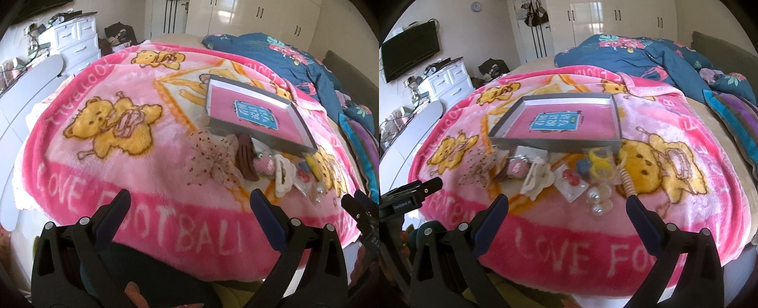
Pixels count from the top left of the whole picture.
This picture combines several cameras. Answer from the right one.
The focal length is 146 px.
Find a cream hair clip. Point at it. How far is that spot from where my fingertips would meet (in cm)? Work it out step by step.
Where the fingertips would meet: at (568, 195), depth ≈ 12.9 cm
Cream hair clip: at (537, 180), depth ≈ 22.3 cm
Forward = object depth − fingertip depth = 22.3 − 12.9 = 9.4 cm
Right of the fingertips ≈ -4.9 cm
Down from the fingertips ≈ 0.2 cm
Distance = √(forward² + right² + down²) = √(9.4² + (-4.9)² + 0.2²) = 10.6 cm
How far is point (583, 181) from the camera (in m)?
0.225
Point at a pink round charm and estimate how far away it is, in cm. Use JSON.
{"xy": [516, 169], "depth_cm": 24.1}
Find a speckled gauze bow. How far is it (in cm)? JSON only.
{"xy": [477, 171], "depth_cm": 25.5}
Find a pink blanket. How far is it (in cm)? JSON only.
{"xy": [545, 249], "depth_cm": 17.6}
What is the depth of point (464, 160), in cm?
31.4
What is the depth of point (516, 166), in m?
0.242
